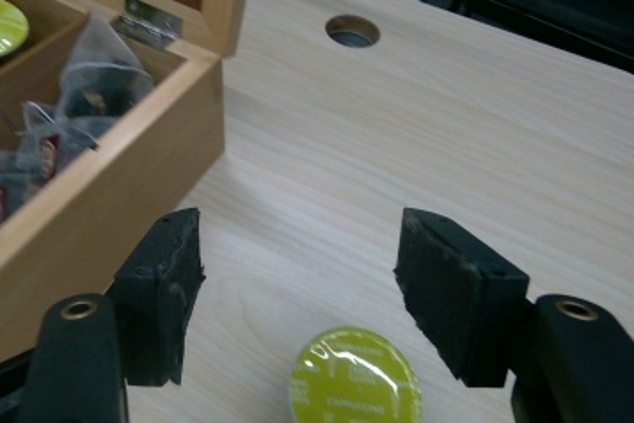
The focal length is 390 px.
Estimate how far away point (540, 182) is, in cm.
26.6
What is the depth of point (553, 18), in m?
0.799
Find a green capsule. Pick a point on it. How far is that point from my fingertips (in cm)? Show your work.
Where the fingertips would meet: pixel (296, 231), depth: about 11.2 cm
Green capsule: pixel (352, 377), depth: about 15.6 cm
Forward = object depth - fingertip depth = 15.6 - 11.2 = 4.4 cm
Right of the fingertips: about 2.6 cm
Down from the fingertips: about 6.2 cm
Total distance = sqrt(forward^2 + right^2 + down^2) = sqrt(4.4^2 + 2.6^2 + 6.2^2) = 8.0 cm
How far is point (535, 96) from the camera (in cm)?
31.3
